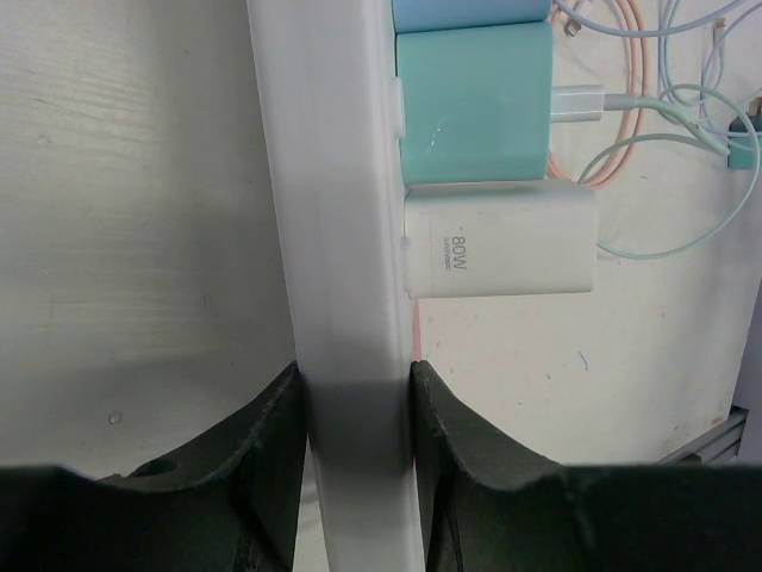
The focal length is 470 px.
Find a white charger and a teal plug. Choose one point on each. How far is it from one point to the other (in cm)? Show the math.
White charger: pixel (495, 238), depth ≈ 13.0 cm
Teal plug: pixel (742, 157), depth ≈ 44.3 cm
Difference across the image ≈ 33.1 cm
Depth difference = 44.3 - 13.0 = 31.3 cm
Distance = √(difference across the image² + depth difference²) = √(33.1² + 31.3²) = 45.6 cm
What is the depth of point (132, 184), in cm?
14.0
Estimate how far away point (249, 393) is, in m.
0.177
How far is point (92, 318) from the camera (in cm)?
14.0
